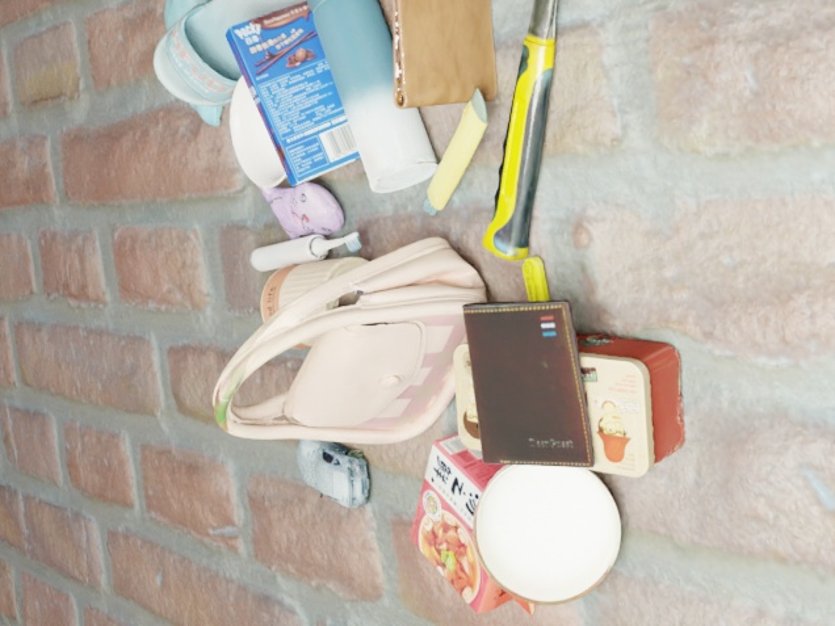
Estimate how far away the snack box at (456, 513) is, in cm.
103.9
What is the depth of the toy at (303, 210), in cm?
120.3
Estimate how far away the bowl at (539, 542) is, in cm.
94.7
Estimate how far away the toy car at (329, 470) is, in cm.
122.9
